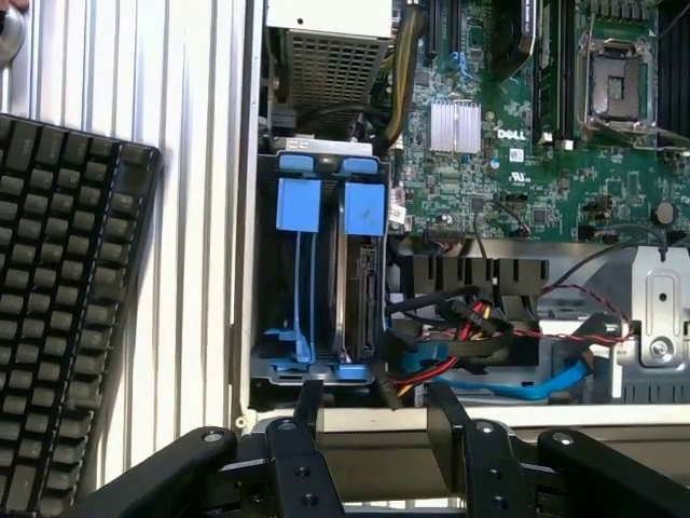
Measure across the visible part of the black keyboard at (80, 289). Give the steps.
True size ~ 26.5 cm
Edge pixels: (80, 133), (80, 473)
Apparent size = 473 - 133 = 340 px
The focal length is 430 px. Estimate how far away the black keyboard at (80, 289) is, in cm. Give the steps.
Distance = focal length * true size / apparent size = 430 * 26.5 / 340 = 33.5 cm
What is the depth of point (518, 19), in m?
0.312
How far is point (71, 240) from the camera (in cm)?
32.0
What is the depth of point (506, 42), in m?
0.330
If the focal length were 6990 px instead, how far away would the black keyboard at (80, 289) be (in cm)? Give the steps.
Distance = focal length * true size / apparent size = 6990 * 26.5 / 340 = 544.8 cm
